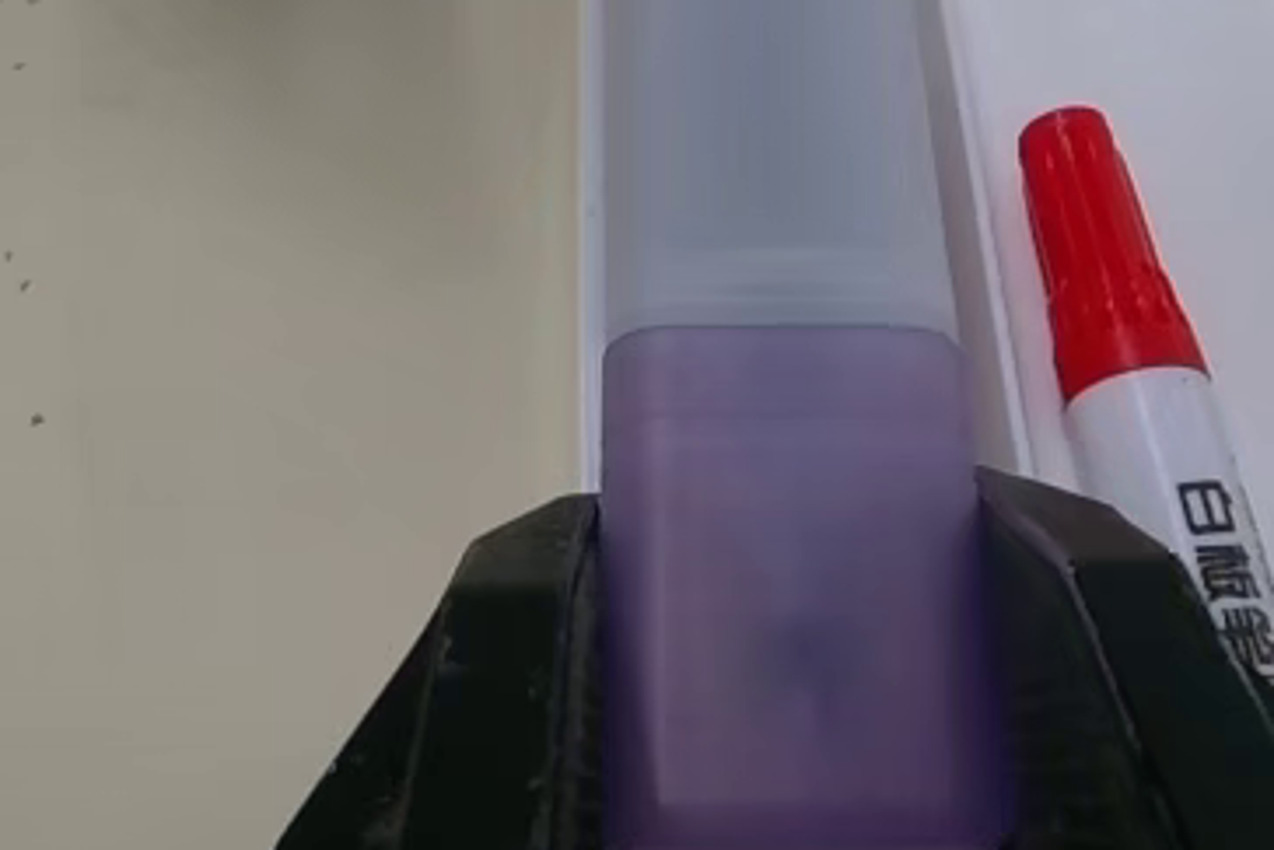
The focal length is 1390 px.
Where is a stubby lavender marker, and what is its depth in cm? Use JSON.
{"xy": [799, 725], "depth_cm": 8.5}
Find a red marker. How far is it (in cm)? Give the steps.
Pixel: (1149, 445)
Edge pixels: (1072, 441), (1212, 397)
Apparent size = sqrt((1212 - 1072)^2 + (441 - 397)^2) = 147 px
True size ≈ 1.4 cm
Distance = focal length * true size / apparent size = 1390 * 1.4 / 147 = 13.2 cm
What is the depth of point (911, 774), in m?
0.084
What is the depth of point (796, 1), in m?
0.115
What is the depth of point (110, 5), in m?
0.175
